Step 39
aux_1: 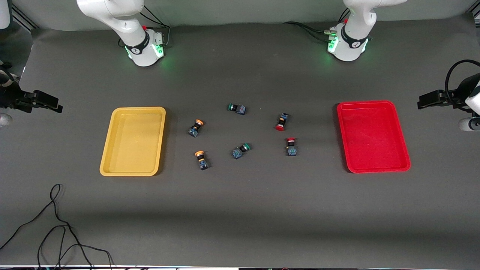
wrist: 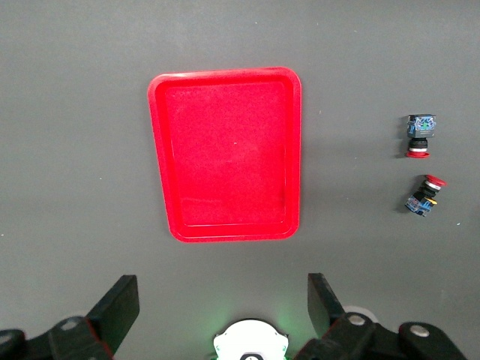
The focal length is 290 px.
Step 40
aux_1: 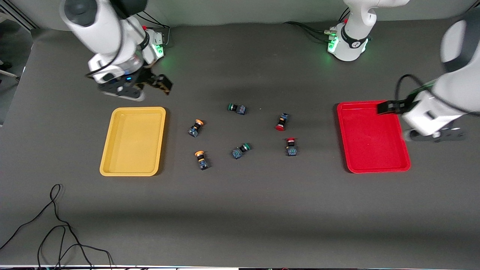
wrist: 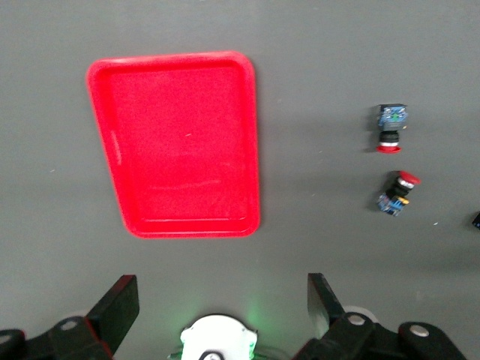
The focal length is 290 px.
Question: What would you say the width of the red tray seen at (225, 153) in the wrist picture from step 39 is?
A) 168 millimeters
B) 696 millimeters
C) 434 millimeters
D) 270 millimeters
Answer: D) 270 millimeters

